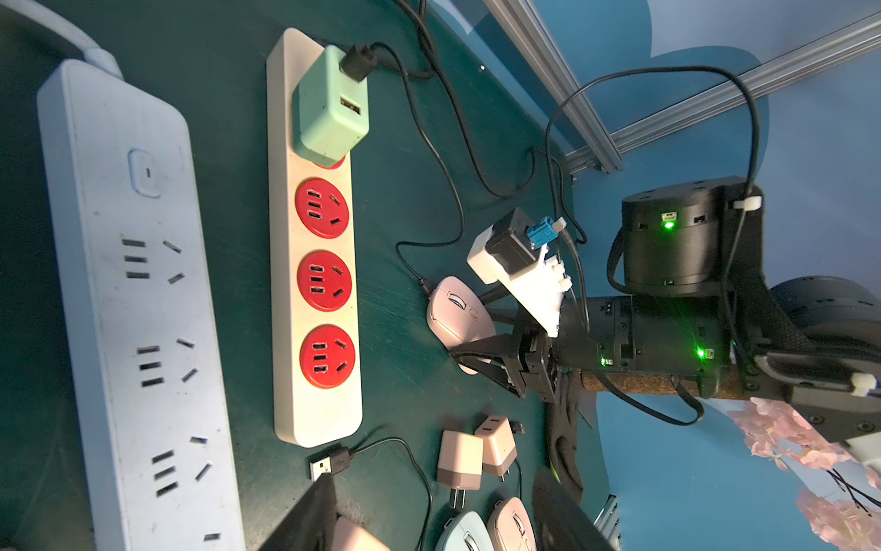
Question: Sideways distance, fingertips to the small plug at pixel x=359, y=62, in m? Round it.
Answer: 0.04 to the left

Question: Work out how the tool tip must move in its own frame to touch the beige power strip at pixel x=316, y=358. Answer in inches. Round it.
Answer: 3 to the left; 1 down; 3 forward

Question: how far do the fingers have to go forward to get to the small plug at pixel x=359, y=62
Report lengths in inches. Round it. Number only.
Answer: 5

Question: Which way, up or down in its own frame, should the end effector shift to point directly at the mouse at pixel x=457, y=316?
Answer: down

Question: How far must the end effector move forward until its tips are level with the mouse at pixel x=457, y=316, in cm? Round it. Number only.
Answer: 20

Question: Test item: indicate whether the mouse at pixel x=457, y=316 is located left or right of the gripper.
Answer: right

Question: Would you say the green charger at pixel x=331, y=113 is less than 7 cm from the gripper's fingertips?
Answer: no

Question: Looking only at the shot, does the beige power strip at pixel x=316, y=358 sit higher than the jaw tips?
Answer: yes

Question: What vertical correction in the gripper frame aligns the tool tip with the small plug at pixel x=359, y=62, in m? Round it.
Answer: 0.12 up

